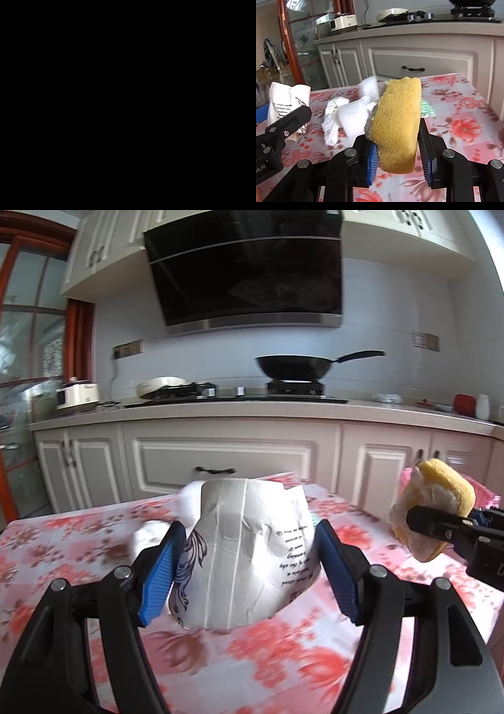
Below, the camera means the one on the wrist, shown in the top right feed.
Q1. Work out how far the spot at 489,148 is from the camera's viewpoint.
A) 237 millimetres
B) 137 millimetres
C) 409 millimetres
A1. A

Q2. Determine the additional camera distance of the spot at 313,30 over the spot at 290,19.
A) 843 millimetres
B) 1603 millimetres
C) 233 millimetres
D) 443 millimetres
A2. C

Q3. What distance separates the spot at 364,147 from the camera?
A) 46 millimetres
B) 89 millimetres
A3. B

